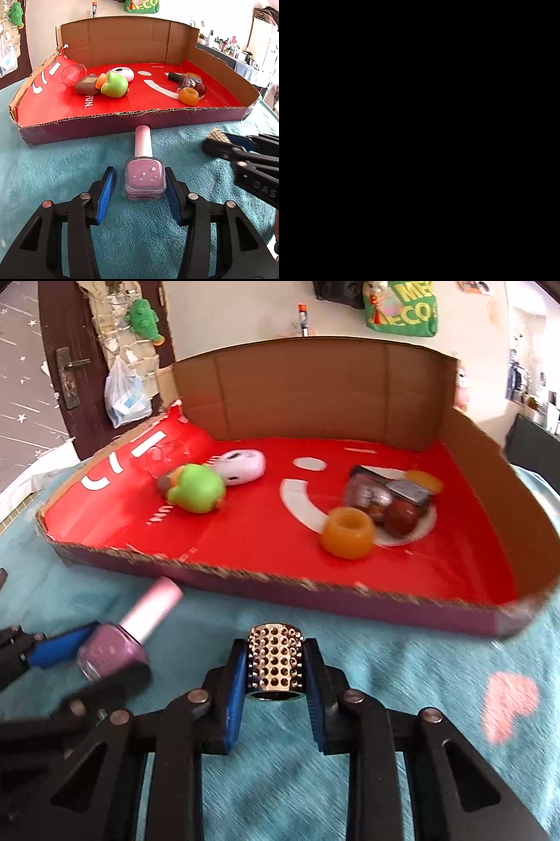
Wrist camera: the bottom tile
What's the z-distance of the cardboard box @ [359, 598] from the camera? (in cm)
Around 10.4 cm
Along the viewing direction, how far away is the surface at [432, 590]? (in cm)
Around 14.2 cm
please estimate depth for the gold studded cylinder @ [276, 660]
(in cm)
Around 10.2 cm
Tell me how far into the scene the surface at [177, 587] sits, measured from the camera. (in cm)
Around 15.2 cm
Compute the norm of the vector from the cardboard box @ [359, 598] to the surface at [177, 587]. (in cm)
Around 10.7 cm
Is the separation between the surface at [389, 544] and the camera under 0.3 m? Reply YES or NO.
YES
